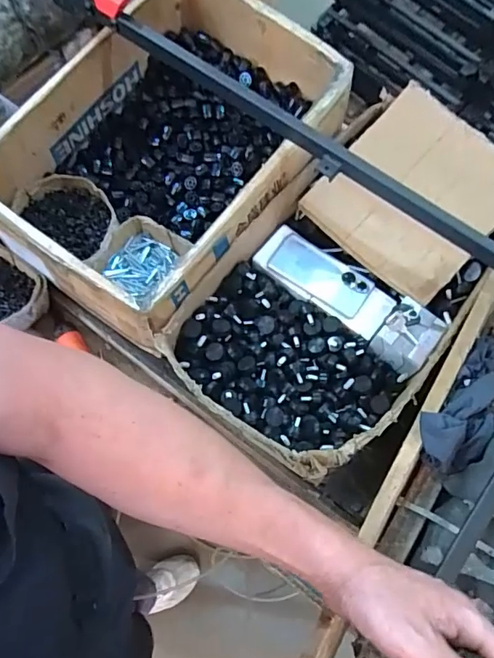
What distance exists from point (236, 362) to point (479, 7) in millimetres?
1091

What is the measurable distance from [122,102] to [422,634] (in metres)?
0.943

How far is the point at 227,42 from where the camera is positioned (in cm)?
95.4

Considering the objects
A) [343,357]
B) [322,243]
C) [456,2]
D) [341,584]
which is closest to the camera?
[341,584]

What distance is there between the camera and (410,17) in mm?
1499

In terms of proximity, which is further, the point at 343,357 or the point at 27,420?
the point at 343,357

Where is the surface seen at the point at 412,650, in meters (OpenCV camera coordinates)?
(0.105, 0.205, 0.290)

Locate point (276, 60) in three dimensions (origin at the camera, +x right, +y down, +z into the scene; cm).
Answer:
(5.0, -42.8, 93.3)

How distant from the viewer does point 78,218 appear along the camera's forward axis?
0.870m

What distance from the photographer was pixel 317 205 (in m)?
0.819

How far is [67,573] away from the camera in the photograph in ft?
1.249

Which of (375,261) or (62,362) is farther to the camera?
(375,261)

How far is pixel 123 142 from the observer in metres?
0.941

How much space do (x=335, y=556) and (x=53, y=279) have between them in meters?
0.682

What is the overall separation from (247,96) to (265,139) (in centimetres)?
19.0

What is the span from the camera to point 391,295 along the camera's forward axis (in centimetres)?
81.7

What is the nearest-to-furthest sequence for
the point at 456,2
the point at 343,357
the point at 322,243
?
1. the point at 343,357
2. the point at 322,243
3. the point at 456,2

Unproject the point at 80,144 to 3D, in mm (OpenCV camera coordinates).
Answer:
(-279, -295, 926)

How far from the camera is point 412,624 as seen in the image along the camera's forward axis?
30.0 centimetres

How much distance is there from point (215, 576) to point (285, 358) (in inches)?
32.42

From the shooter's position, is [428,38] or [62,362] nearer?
[62,362]

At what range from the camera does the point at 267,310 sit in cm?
80.2

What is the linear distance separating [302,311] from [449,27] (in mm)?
1050
